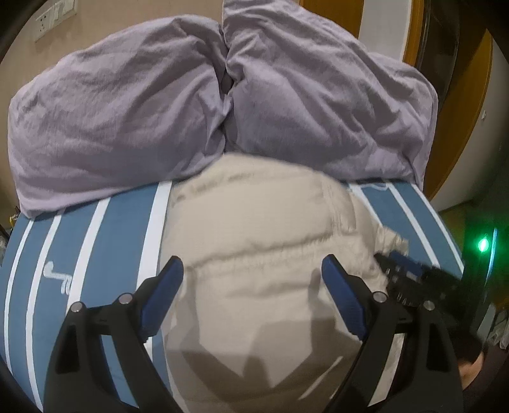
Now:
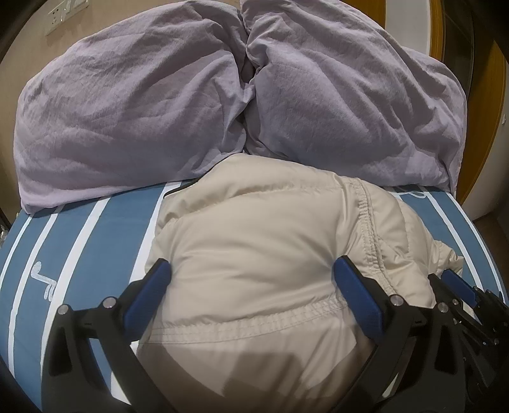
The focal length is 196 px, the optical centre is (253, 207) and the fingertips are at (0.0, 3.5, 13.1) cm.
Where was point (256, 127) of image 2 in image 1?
[234, 134]
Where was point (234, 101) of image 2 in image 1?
[215, 114]
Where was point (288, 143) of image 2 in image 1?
[260, 148]
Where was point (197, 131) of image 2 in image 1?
[185, 139]
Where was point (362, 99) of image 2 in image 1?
[324, 110]
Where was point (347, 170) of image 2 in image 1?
[312, 167]
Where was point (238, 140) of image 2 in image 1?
[219, 145]
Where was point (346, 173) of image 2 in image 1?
[312, 170]
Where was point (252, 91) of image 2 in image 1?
[230, 104]
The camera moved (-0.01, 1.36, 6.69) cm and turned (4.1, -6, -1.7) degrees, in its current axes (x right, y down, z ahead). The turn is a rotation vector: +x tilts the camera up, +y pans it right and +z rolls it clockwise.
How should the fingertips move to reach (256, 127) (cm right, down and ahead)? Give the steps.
Match in image 1: (234, 134)
Lens distortion: small
Without the rotation = (234, 134) rotated by (-4.1, 6, 1.7) degrees = (257, 150)
Disparity in y = 150 - 127 = 23 px
Pixels from centre = 150 - 207 = -57 px
Depth = (focal length × move down - pixels from centre × move ahead) / disparity = (196 × 1.36 - (-57) × 6.69) / 23 = (266.56 - (-381.33)) / 23 = 647.89 / 23 = 28.2 cm
Right of the camera ≈ 0.5 cm
Down from the camera ≈ -12.2 cm
From the fingertips = (right, down, depth) - fingertips = (0.5, -12.2, 28.2) - (0.0, 3.5, 13.1) = (0.5, -15.7, 15.1) cm
Between the fingers? no
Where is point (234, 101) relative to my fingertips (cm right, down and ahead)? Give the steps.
Match in image 1: (215, 114)
Lens distortion: noticeable, but triangulation still works here
Without the rotation = (215, 114) rotated by (-4.1, 6, 1.7) degrees = (239, 131)
Disparity in y = 131 - 101 = 30 px
Pixels from centre = 131 - 207 = -76 px
Depth = (focal length × move down - pixels from centre × move ahead) / disparity = (196 × 1.36 - (-76) × 6.69) / 30 = (266.56 - (-508.44)) / 30 = 775 / 30 = 25.8 cm
Right of the camera ≈ -2.8 cm
Down from the camera ≈ -15.6 cm
From the fingertips = (right, down, depth) - fingertips = (-2.8, -15.6, 25.8) - (0.0, 3.5, 13.1) = (-2.8, -19.1, 12.7) cm
Between the fingers? no
